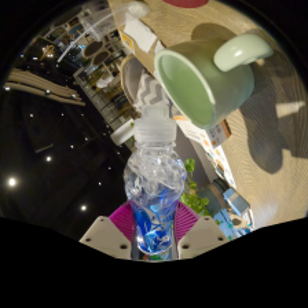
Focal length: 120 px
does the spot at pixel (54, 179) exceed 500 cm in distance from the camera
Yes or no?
no
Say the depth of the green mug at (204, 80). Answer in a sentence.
Seen from the camera, the green mug at (204, 80) lies at a depth of 7 cm.
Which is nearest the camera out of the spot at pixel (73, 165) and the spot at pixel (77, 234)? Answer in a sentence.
Comparing the spot at pixel (73, 165) with the spot at pixel (77, 234), the nearer to the camera is the spot at pixel (77, 234).
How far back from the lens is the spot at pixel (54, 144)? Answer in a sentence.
The spot at pixel (54, 144) lies at roughly 244 cm from the camera.
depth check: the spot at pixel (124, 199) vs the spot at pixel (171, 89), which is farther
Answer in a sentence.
From the camera's viewpoint, the farther of the spot at pixel (124, 199) and the spot at pixel (171, 89) is the spot at pixel (124, 199).
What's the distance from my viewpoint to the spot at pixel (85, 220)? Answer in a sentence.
Along the camera's viewing axis, the spot at pixel (85, 220) is 218 cm out.
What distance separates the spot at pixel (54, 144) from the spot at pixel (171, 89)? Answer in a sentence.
From the spot at pixel (54, 144) to the spot at pixel (171, 89) it is 365 cm.
